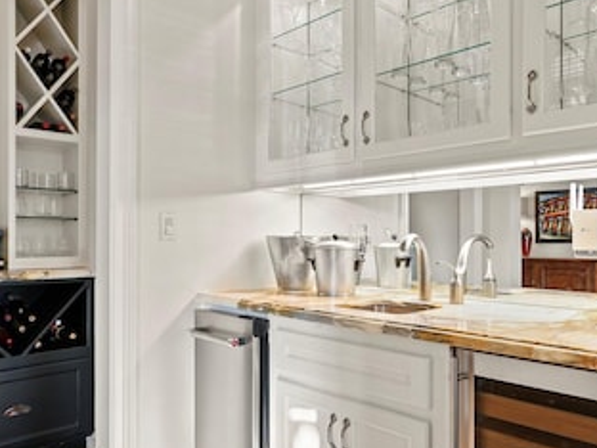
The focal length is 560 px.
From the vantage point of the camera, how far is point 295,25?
8.11 ft

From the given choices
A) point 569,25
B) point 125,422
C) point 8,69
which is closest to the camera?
point 569,25

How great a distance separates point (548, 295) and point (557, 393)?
0.95m

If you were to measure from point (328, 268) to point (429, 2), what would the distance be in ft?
3.39

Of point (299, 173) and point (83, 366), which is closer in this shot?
point (299, 173)

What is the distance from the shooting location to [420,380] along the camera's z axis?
147 centimetres

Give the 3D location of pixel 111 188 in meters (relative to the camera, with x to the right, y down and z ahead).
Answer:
(-0.70, -0.13, 2.08)

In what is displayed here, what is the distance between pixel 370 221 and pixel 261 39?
102cm

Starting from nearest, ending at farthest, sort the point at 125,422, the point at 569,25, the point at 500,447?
the point at 500,447
the point at 569,25
the point at 125,422

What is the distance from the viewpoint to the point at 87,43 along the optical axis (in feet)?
10.5

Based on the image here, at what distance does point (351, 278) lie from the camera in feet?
7.19

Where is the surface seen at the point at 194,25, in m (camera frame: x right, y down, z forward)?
(-0.44, -0.83, 2.36)

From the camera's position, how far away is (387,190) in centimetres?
251

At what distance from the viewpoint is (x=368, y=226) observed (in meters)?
2.85

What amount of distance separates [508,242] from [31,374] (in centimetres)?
233

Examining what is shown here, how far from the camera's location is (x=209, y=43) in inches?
95.2

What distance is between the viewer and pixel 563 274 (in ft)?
6.90

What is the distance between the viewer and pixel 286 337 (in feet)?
6.16

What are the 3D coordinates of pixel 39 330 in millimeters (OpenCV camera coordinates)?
(-1355, 556, 2870)

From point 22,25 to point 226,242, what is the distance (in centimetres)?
190

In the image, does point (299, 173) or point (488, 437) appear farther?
point (299, 173)

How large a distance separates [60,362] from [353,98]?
2.02m

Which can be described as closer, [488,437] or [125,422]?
[488,437]
